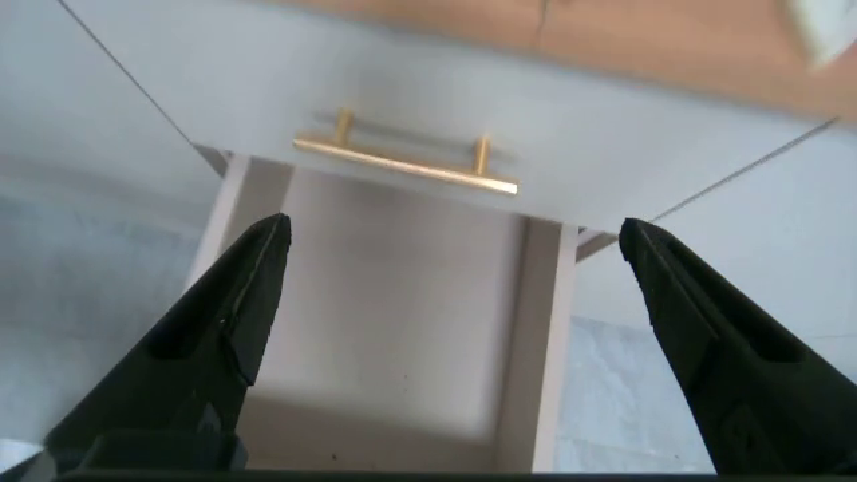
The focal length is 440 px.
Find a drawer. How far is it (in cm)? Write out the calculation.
Position in the image: (613, 146)
Edges: (104, 45), (719, 179)
Span in pixels = √((719 − 104)² + (179 − 45)²) = 629 px
True span ≈ 38.1 cm
Distance from the camera = focal length × true span ÷ span in pixels = 440 × 38.1 ÷ 629 = 26.7 cm
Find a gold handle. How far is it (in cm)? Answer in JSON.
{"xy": [474, 178], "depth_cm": 29.9}
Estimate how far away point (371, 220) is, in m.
0.561
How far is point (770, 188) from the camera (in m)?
0.284
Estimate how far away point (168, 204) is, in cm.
54.1
